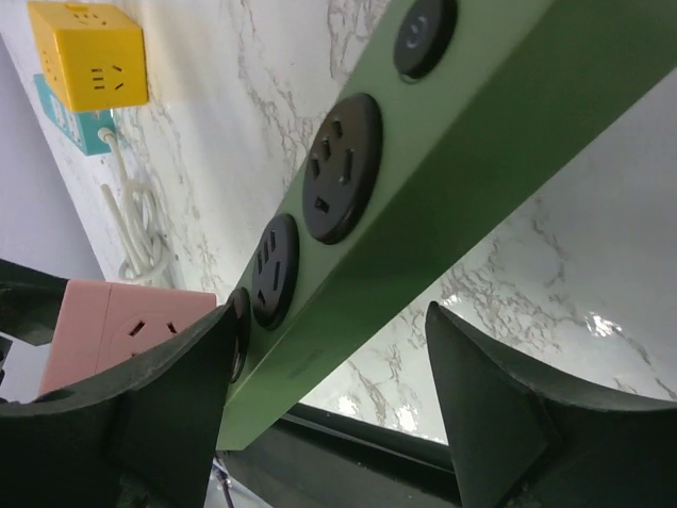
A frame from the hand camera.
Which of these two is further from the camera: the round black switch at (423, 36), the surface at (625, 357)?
surface at (625, 357)
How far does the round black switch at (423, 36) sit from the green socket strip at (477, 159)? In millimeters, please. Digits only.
25
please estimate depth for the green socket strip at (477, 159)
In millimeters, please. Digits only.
79
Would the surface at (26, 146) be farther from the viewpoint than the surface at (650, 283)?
yes
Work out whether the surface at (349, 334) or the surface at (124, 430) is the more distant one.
surface at (349, 334)
